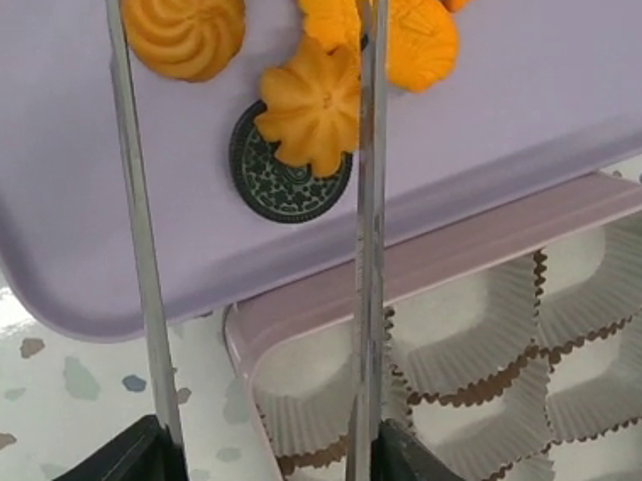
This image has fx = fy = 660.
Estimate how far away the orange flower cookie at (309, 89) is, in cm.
22.2
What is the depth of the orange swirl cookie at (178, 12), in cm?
21.1
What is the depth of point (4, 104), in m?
0.22
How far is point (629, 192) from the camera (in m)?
0.24
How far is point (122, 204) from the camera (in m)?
0.24
